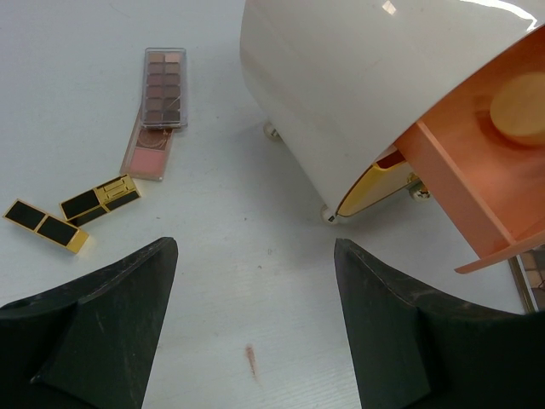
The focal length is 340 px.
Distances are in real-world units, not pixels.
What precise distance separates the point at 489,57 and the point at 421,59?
3.0 centimetres

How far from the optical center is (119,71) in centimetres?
42.7

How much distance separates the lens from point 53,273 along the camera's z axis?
0.33 m

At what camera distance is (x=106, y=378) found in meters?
0.09

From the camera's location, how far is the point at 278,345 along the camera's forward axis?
32.6 centimetres

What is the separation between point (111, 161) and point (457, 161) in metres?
0.34

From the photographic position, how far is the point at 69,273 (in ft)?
1.09

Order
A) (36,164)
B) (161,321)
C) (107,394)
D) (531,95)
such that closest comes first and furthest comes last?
(107,394) → (161,321) → (531,95) → (36,164)

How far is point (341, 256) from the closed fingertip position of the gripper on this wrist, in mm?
38

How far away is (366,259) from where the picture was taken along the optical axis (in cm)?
11.3

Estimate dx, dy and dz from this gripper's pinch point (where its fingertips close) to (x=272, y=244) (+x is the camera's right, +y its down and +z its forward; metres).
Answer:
(0.013, 0.024, 0.213)

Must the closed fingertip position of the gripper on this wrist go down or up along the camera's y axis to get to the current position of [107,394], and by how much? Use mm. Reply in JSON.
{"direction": "down", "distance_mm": 33}

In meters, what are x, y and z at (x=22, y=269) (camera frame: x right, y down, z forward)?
(-0.242, 0.062, 0.329)

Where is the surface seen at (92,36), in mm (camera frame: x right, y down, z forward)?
(-233, -230, 444)

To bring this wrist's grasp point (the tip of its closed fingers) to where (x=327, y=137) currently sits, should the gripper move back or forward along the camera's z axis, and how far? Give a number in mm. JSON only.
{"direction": "forward", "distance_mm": 81}

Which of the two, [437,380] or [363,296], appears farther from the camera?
[363,296]

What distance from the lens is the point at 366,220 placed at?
38.4 centimetres

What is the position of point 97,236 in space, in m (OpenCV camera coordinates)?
(-0.177, 0.030, 0.348)

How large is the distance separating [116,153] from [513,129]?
0.37 meters

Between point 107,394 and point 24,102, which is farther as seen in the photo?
point 24,102

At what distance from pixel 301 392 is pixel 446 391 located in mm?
287

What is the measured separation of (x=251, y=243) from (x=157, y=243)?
23.0 centimetres

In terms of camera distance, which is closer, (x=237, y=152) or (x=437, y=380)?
(x=437, y=380)

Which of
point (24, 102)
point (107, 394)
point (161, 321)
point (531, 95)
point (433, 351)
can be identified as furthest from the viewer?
point (24, 102)

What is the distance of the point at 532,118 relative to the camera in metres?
0.20

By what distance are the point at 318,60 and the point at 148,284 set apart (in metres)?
0.17

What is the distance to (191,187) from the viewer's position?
0.38 m
